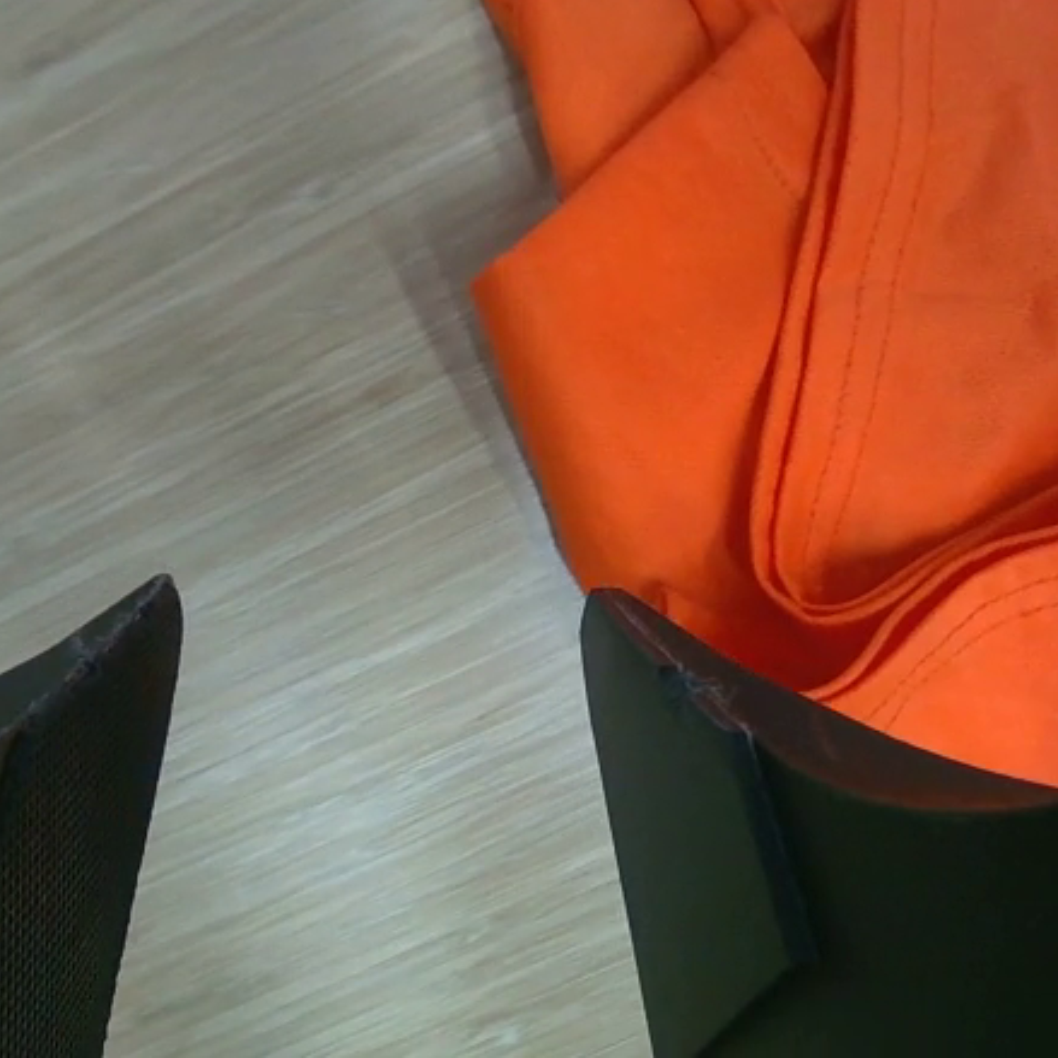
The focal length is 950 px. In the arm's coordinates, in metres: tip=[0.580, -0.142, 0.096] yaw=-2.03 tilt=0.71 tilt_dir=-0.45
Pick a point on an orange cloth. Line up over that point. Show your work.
Orange cloth: pixel (832, 333)
Spot straight below the gripper: (393, 511)
Error right in the image ≈ 0.086 m
Error up in the image ≈ 0.042 m
Image right, in the arm's axes = (cos(yaw), sin(yaw)) = (cos(-2.03), sin(-2.03)) = (-0.443, -0.896)
Image up, in the arm's axes = (-sin(yaw), cos(yaw)) = (0.896, -0.443)
Move = error right * image right + error up * image up = 0.086 * (-0.443, -0.896) + 0.042 * (0.896, -0.443) = (0.000, -0.096) m
Target = tip + move = (0.580, -0.142) + (0.000, -0.096) = (0.580, -0.238) m
Distance to move = sqrt(0.000^2 + (-0.096)^2) = 0.096 m
Lined up to begin with (within 0.02 m)? 0.096 >= 0.02, so no
